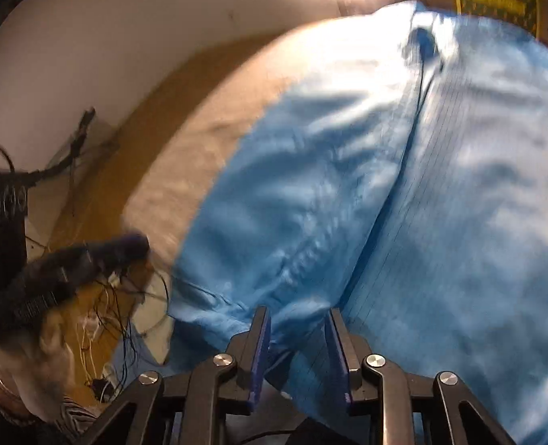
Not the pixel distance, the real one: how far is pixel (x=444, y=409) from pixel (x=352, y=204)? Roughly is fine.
13 cm
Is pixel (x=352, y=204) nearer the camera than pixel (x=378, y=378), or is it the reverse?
pixel (x=378, y=378)
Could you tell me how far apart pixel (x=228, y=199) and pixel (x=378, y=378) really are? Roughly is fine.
17 cm
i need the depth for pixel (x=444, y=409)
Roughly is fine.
4 cm
